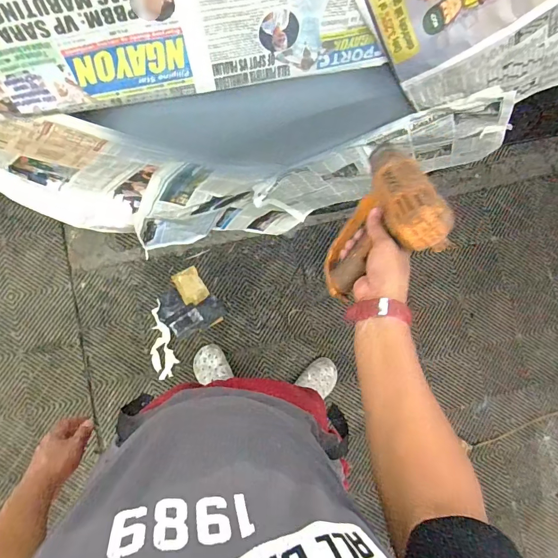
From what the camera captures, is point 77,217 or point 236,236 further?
point 236,236

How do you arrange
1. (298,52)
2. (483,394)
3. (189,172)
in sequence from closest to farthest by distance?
(298,52) < (189,172) < (483,394)

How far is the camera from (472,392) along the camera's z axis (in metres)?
1.478

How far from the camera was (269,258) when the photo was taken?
1441mm

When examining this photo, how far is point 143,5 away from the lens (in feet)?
1.366

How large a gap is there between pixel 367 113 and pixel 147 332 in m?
1.063

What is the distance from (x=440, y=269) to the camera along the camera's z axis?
1.481 meters

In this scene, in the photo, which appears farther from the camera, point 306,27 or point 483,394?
point 483,394

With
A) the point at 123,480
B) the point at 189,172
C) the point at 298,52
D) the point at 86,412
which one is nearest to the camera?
the point at 123,480

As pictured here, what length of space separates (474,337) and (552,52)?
3.690 ft

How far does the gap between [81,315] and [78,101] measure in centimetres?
107.2

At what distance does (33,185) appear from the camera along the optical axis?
0.708 m

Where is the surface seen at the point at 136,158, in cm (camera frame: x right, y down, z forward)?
(-23.5, -19.9, 64.0)

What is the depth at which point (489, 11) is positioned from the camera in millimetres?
496

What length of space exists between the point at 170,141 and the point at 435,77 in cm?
41.5

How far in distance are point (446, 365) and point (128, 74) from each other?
1436mm

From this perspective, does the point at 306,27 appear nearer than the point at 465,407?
Yes

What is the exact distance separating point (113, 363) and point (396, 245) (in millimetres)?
1205

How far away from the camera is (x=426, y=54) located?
53.5 cm

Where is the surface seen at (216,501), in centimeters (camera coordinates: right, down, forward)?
(-4.8, 17.1, 29.8)

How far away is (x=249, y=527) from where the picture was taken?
0.904ft

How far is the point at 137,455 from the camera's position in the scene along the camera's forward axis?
35.4 centimetres

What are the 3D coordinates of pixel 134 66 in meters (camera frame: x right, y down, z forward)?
(-0.173, -0.253, 0.464)
